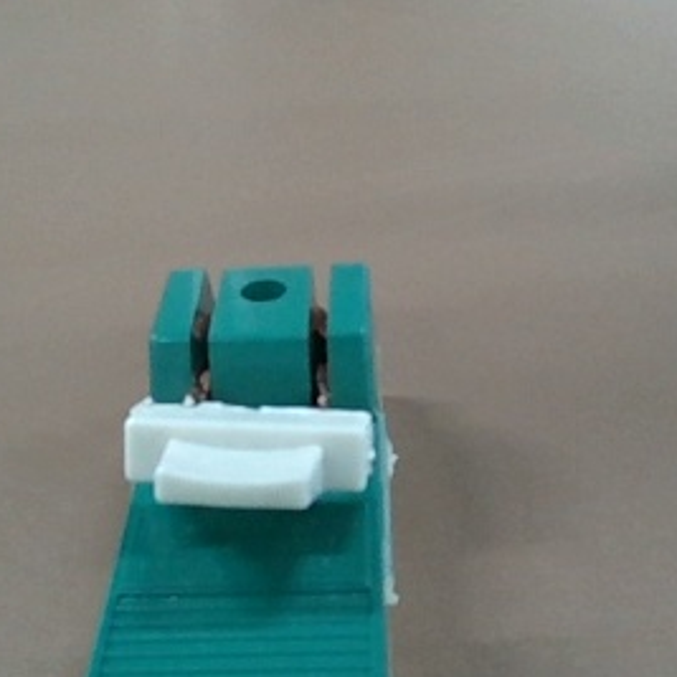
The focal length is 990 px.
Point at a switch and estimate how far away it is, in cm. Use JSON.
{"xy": [252, 581], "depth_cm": 15.0}
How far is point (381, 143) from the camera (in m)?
0.378
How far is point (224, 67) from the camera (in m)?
0.470
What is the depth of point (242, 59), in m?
0.476
